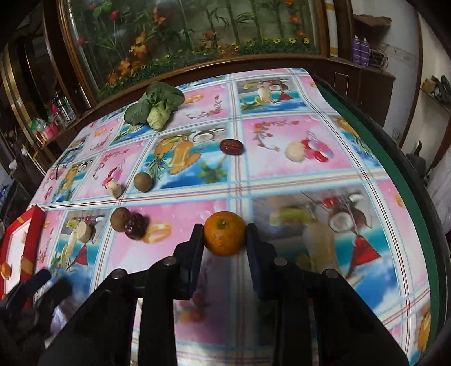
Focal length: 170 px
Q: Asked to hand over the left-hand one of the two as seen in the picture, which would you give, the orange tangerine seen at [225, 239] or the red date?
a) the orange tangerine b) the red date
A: b
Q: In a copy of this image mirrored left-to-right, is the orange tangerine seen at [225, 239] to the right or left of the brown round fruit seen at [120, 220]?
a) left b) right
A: a
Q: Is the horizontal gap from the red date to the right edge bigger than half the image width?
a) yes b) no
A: a
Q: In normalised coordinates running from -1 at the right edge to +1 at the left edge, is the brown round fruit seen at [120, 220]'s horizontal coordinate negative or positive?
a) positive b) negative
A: a
